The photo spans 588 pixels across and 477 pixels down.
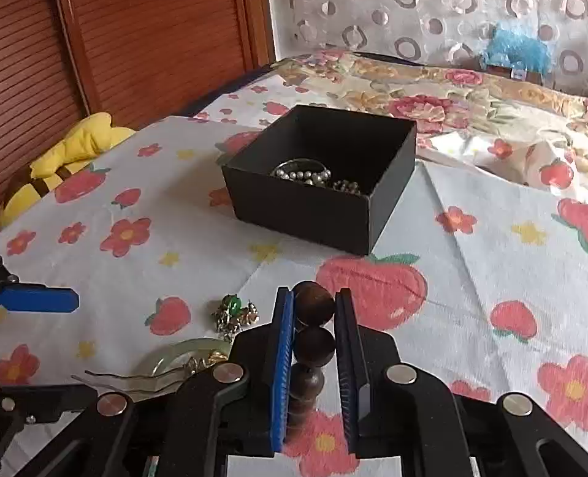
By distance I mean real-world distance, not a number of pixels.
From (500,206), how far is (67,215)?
45.1cm

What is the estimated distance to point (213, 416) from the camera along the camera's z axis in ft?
0.23

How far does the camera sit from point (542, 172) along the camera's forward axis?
0.63m

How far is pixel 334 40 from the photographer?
206.3 cm

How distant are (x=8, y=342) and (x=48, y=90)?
79.2 centimetres

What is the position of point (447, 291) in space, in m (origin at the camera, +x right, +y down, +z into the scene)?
(0.106, 0.039, 0.247)

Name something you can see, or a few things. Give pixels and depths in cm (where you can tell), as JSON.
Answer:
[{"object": "black open box", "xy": [322, 178]}, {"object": "yellow plush toy", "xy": [71, 157], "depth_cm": 63.3}, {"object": "bed", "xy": [469, 101], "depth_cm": 106.9}, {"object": "dark wooden bead bracelet", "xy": [314, 334]}]

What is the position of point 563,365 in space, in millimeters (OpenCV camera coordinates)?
(168, 85, 185)

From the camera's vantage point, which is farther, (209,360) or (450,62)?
(450,62)

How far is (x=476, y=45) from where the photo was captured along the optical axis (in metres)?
1.67

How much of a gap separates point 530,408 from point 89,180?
48.9 cm

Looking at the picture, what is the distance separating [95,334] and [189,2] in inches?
44.85

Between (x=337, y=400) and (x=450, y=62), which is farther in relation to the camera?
(x=450, y=62)

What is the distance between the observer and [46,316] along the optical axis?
268 millimetres

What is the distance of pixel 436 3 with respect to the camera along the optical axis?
161.2 centimetres

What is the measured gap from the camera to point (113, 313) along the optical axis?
0.27 metres

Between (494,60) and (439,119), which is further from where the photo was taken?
(494,60)

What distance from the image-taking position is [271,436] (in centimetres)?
7.0
